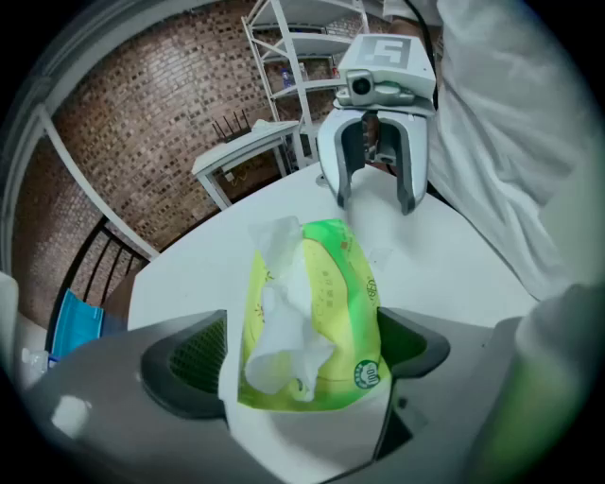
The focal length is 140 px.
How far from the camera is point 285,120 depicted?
1414 millimetres

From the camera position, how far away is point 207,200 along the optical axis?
1.546m

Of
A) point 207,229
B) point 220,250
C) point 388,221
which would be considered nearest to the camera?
point 388,221

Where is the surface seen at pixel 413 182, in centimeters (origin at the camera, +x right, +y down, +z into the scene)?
(7.5, -4.0, 7.7)

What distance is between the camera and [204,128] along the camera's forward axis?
1074mm

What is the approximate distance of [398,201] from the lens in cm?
20.1

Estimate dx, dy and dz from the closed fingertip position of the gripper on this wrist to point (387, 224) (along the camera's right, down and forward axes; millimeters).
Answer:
(112, -77, 72)

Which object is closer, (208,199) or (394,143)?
(394,143)

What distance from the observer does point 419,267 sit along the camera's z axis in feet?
0.447

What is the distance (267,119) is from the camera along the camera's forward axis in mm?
1336

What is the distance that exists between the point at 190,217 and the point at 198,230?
1.748 metres

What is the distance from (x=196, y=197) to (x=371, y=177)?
6.196 feet

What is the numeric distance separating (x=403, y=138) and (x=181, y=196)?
200.2 cm

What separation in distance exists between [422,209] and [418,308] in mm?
155

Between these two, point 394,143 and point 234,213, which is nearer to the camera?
point 394,143

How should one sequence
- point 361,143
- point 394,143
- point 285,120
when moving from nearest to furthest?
point 394,143 < point 361,143 < point 285,120

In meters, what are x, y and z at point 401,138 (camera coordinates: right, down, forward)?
(0.083, -0.086, 0.089)

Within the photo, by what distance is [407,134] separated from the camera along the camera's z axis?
86 mm

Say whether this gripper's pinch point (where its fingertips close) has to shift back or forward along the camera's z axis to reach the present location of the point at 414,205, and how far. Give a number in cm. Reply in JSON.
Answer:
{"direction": "back", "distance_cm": 3.0}

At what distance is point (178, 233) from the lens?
1.542 m

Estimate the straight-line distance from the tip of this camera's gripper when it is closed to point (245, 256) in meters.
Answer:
0.136

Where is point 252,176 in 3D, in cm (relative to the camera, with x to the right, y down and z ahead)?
(-58.3, -77.9, 155.9)

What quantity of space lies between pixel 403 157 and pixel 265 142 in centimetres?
109.0

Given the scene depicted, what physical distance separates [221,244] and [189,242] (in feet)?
0.368

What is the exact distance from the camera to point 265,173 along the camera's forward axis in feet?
5.270

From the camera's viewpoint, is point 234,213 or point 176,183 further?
point 176,183

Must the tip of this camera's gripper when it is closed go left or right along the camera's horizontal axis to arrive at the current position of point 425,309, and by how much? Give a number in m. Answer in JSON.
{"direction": "right", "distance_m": 0.119}
